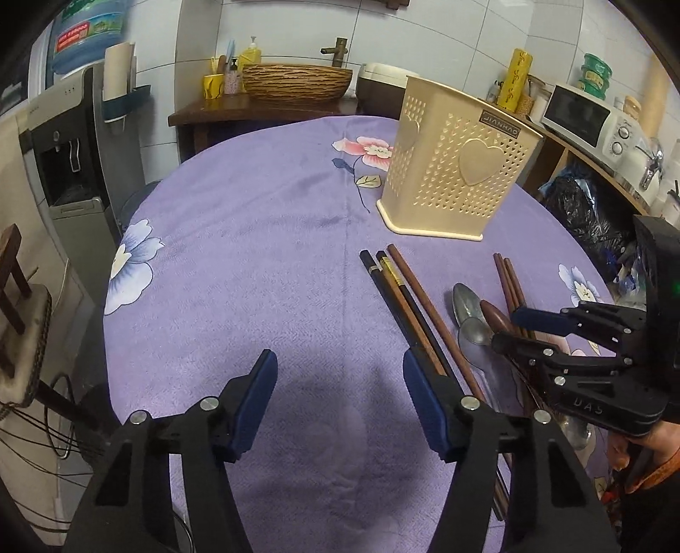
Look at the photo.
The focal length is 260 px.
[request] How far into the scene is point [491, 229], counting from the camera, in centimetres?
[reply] Close to 31.4 cm.
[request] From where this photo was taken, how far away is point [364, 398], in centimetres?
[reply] About 14.5 cm.
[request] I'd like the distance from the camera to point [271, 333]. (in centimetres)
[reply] Roughly 16.2 cm from the viewpoint.
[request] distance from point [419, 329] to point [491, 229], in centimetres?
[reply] About 23.2 cm apart.
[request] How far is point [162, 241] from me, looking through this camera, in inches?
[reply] Roughly 7.6 in from the viewpoint.
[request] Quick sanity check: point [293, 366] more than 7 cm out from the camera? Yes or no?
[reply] yes
